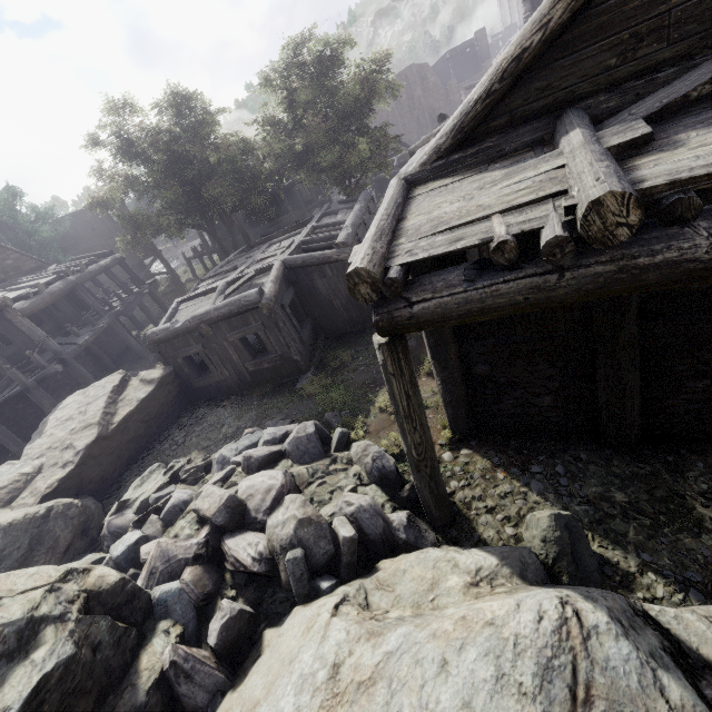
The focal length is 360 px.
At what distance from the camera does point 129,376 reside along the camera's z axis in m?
12.4

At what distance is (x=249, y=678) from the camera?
4.19m

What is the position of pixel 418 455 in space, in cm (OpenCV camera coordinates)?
(88, 140, 500)

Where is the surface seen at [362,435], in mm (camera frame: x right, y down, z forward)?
(138, 1788, 8000)

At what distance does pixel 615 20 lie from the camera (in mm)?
3633

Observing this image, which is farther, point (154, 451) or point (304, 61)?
point (304, 61)

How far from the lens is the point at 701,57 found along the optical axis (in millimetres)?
3582

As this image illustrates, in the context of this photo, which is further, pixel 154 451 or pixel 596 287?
pixel 154 451

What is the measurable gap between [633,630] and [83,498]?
34.8ft

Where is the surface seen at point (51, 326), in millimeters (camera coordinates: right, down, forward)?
(-14837, -1438, 17359)

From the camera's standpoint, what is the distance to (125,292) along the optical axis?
2181cm

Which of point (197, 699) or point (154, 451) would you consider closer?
point (197, 699)

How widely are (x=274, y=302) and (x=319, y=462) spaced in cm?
542

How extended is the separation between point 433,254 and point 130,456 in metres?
11.4

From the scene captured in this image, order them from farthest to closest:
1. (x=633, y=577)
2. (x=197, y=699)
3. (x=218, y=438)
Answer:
1. (x=218, y=438)
2. (x=633, y=577)
3. (x=197, y=699)

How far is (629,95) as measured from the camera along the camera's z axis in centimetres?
387

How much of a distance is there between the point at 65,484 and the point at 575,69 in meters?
12.3

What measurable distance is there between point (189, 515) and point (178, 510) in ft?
1.54

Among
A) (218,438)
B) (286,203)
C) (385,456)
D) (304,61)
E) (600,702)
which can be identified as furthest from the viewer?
(286,203)

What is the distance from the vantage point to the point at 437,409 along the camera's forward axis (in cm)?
811

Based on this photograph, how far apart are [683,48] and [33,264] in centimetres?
2560

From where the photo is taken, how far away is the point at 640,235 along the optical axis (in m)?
2.82

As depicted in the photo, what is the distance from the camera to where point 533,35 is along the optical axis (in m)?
3.81
